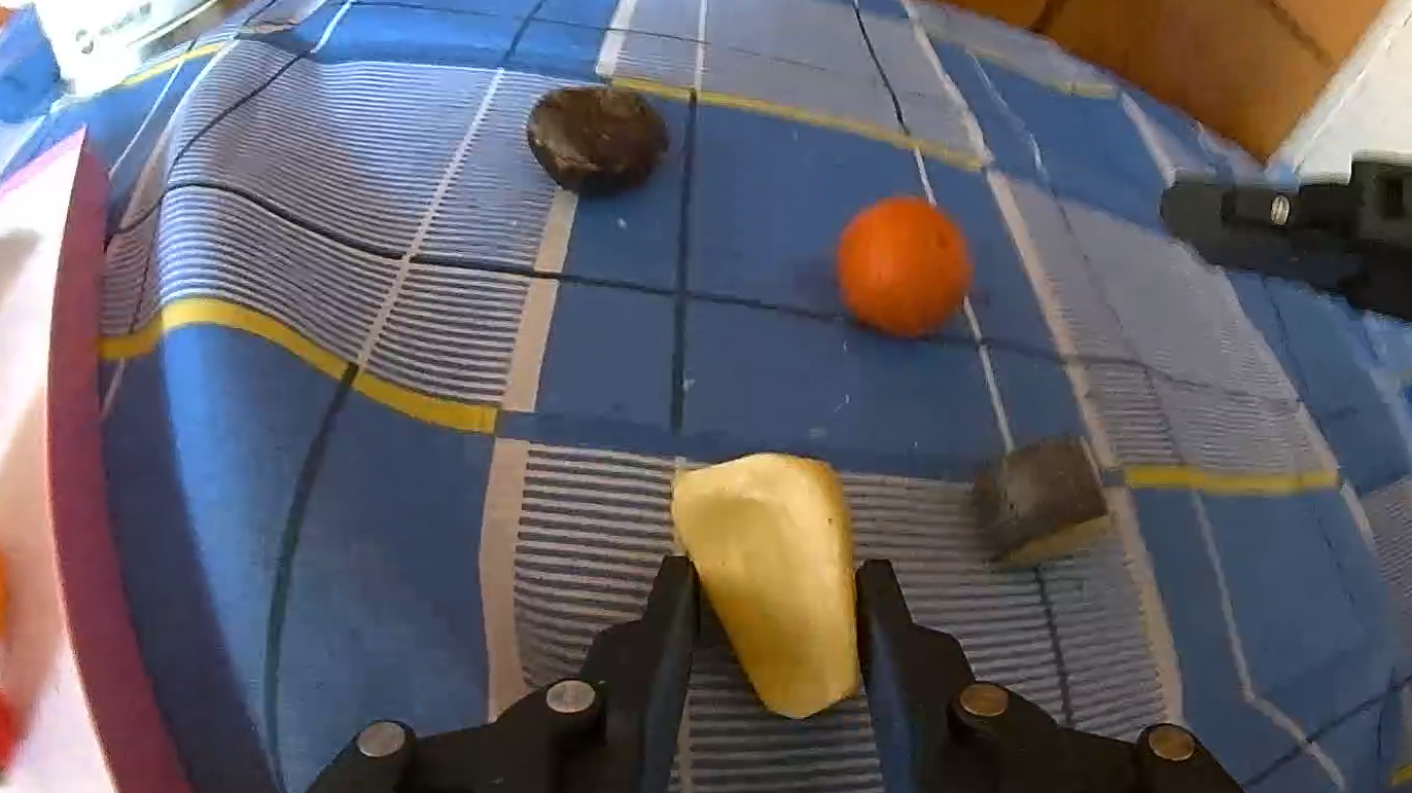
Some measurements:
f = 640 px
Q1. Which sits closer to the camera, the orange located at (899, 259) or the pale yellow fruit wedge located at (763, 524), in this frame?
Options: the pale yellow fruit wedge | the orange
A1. the pale yellow fruit wedge

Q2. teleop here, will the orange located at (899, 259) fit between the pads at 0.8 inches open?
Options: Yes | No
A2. No

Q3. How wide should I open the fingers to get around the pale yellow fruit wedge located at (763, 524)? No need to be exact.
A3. 1 inch.

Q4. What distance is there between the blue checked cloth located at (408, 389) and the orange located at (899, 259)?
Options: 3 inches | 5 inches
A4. 5 inches

